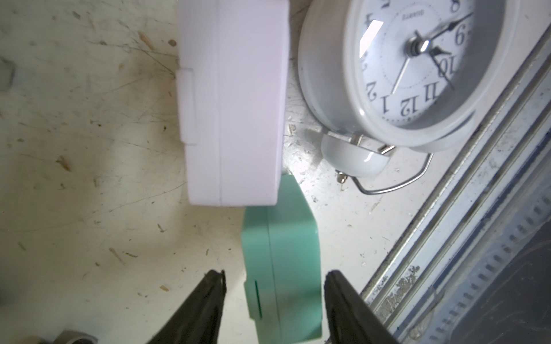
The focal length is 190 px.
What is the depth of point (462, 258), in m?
0.175
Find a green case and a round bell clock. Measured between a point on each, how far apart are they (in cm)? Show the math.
Green case: pixel (280, 241), depth ≈ 7.1 cm
Round bell clock: pixel (400, 63), depth ≈ 8.6 cm
Gap across the image ≈ 8.8 cm
Depth gap = 8.6 - 7.1 = 1.5 cm
Total distance = √(gap across the image² + depth gap²) = √(8.8² + 1.5²) = 8.9 cm
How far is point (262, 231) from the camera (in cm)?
7.0
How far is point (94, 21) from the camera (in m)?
0.090
